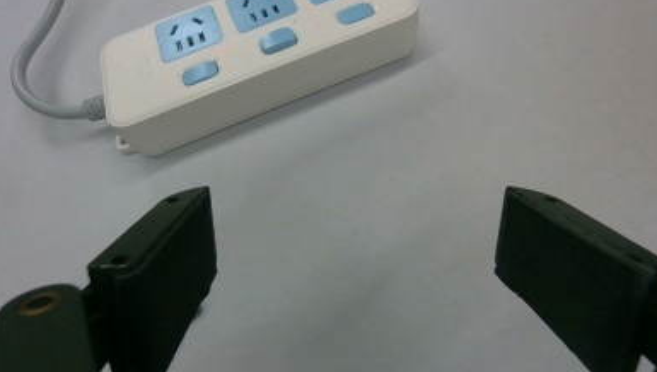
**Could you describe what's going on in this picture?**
A white power strip with blue sockets and switches lies on a plain, pale surface, with its grey cord curving off at the upper left. Two dark gripper fingers reach in from the lower left and right, with nothing held between them.

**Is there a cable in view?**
Yes, a grey one.

**Find the depth of point x=156, y=280. Report lengths in cm. A rough figure will do.**
~7 centimetres

**distance from camera to point x=302, y=263, in cm? A rough figure will do.**
~16 centimetres

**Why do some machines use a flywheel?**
A flywheel stores rotational energy and helps keep the machine's speed steady.

**Along the viewing direction, how far away is the strip at x=256, y=60, in cm? A rough figure will do.**
~18 centimetres

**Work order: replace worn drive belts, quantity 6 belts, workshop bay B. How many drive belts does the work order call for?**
6 belts

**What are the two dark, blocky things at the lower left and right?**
The gripper's fingers.

